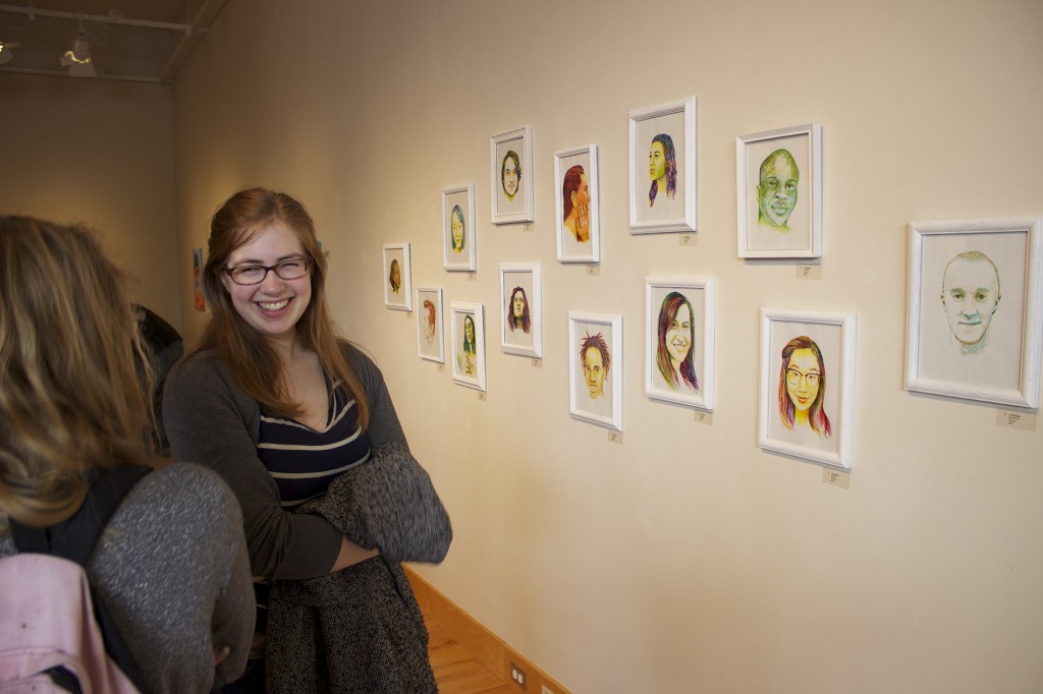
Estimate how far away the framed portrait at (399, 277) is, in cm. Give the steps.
Edge pixels: (396, 244), (399, 310)
True span: about 37.5 cm
Span in pixels = sqrt((399 - 396)^2 + (310 - 244)^2) = 66 px
Focal length: about 860 px
Depth = focal length * true span / span in pixels = 860 * 37.5 / 66 = 488.6 cm
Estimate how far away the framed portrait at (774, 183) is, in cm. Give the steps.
Edge pixels: (779, 128), (779, 259)
True span: about 35.0 cm
Span in pixels = 259 - 128 = 131 px
Depth = focal length * true span / span in pixels = 860 * 35.0 / 131 = 229.8 cm
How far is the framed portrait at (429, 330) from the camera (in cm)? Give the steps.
Edge pixels: (429, 288), (431, 362)
True span: about 38.5 cm
Span in pixels = sqrt((431 - 429)^2 + (362 - 288)^2) = 74 px
Depth = focal length * true span / span in pixels = 860 * 38.5 / 74 = 447.4 cm
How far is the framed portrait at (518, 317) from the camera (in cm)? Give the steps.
Edge pixels: (520, 263), (522, 356)
True span: about 38.6 cm
Span in pixels = sqrt((522 - 520)^2 + (356 - 263)^2) = 93 px
Depth = focal length * true span / span in pixels = 860 * 38.6 / 93 = 356.9 cm
